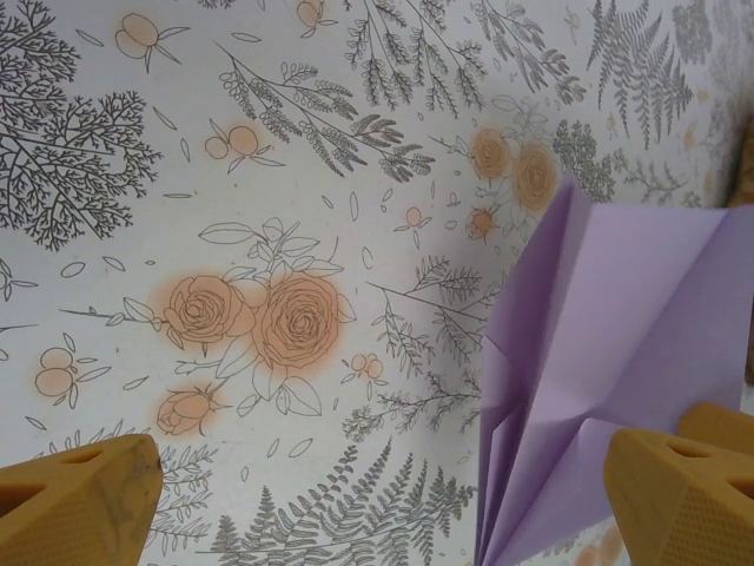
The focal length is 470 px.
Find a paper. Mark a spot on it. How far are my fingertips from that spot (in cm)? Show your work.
Where the fingertips would meet: at (381, 456), depth ≈ 9.3 cm
Paper: at (619, 327), depth ≈ 19.0 cm
Ahead = object depth − fingertip depth = 19.0 − 9.3 = 9.7 cm
Right of the fingertips ≈ 10.0 cm
Down from the fingertips ≈ -1.7 cm
Straight-line distance = √(ahead² + right² + down²) = √(9.7² + 10.0² + (-1.7)²) = 14.0 cm
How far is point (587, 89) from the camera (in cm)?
30.3
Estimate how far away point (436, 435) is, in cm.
25.7
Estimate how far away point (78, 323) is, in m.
0.155
